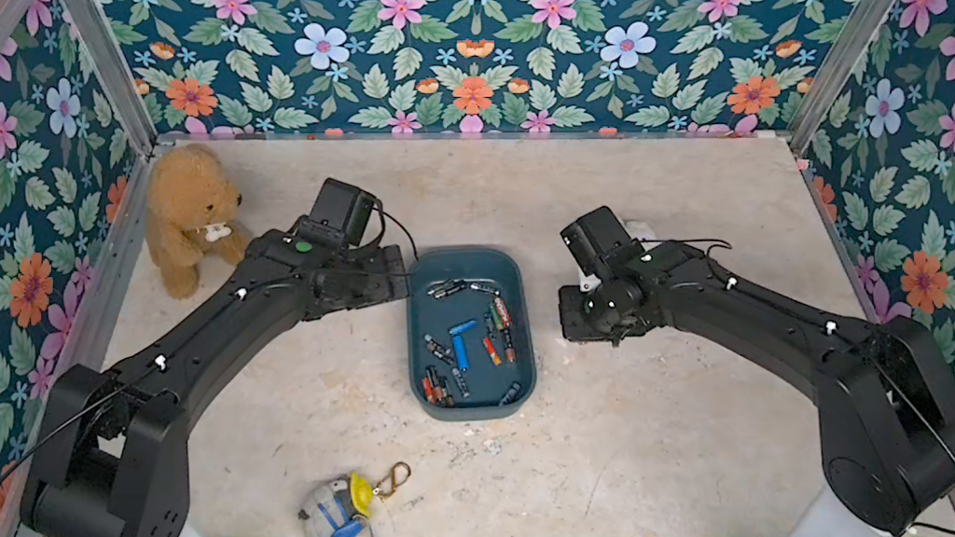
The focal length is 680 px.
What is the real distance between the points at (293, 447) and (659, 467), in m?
0.472
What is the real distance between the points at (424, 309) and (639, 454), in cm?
34.7
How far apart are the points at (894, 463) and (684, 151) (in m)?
0.822
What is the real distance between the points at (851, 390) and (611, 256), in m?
0.290
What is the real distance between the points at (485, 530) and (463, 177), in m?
0.566
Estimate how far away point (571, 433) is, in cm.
89.6
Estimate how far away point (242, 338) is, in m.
0.672
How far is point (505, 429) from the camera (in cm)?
89.9
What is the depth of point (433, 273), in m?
1.050
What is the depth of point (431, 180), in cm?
116.8
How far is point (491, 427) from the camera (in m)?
0.900
